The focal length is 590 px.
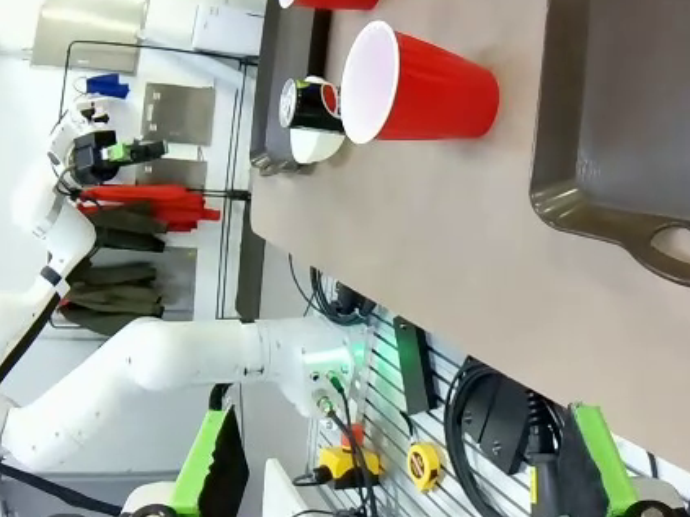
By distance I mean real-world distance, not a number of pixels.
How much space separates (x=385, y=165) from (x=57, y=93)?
3.59m

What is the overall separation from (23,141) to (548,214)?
391.3 cm

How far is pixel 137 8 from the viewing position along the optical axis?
3.56 m

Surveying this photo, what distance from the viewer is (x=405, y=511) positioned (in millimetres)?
860

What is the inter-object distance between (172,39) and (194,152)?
2.614ft

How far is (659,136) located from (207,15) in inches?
154.99

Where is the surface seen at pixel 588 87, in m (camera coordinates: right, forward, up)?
(0.164, 0.368, 0.117)

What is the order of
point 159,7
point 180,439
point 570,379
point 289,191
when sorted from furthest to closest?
point 180,439
point 159,7
point 289,191
point 570,379

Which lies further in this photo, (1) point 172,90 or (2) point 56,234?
(1) point 172,90

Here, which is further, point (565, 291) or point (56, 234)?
point (56, 234)

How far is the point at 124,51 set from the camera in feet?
11.82

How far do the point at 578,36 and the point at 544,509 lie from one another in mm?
435

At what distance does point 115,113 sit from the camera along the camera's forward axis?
3.69 metres

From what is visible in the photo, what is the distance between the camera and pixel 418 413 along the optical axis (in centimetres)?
83.1

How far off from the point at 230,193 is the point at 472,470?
12.122 ft

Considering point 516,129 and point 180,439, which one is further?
point 180,439

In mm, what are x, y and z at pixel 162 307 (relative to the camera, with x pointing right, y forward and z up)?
(-1364, 4271, -363)

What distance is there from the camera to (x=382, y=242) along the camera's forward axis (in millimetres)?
647

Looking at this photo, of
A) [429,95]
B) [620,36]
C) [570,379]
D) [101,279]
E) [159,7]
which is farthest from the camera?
[101,279]

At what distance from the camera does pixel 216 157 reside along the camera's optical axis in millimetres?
4077

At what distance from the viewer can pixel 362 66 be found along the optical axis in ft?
1.54

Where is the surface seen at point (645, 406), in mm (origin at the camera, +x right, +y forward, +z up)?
(181, 321, -92)

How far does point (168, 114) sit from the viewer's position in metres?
3.84
